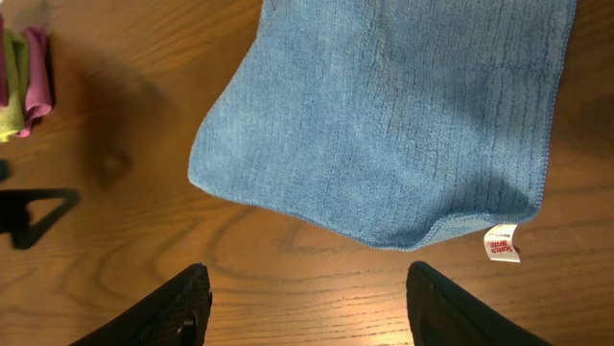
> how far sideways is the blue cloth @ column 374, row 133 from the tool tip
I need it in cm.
5.6 cm right, roughly.
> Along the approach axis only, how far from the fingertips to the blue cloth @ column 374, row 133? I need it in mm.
Approx. 170 mm.
